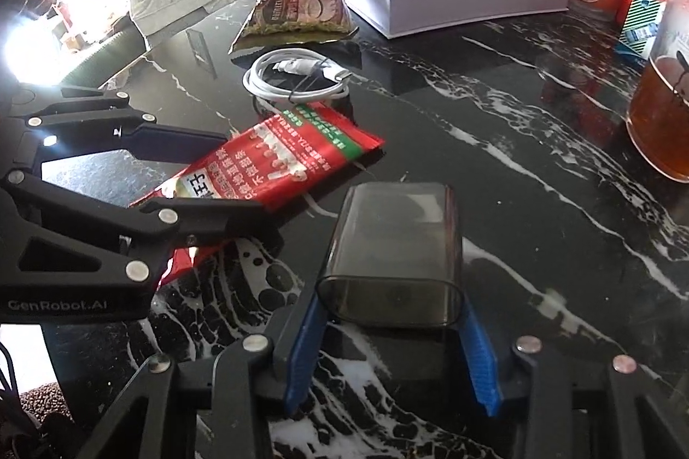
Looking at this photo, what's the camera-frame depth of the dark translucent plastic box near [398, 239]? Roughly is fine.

Estimated at 10cm.

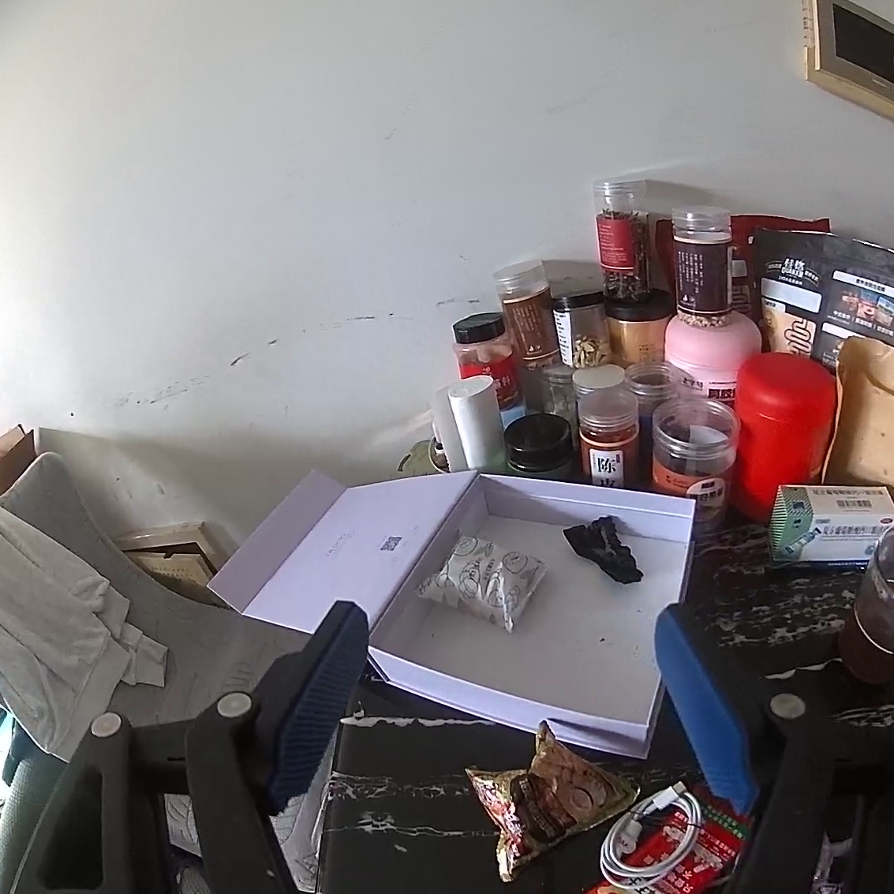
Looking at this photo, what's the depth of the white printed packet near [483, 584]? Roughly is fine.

Estimated at 41cm.

